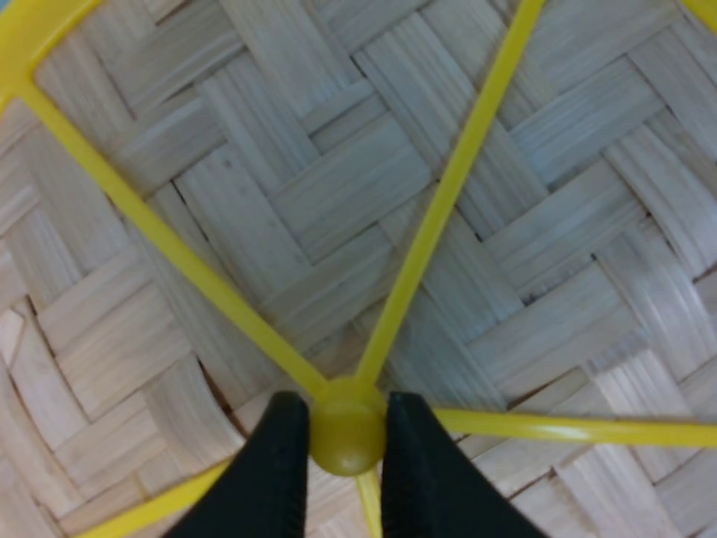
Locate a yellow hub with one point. <347, 441>
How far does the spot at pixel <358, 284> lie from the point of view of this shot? about 12.0 centimeters
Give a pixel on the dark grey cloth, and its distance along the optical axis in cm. not in this picture
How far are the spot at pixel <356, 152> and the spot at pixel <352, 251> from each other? about 1.7 centimeters
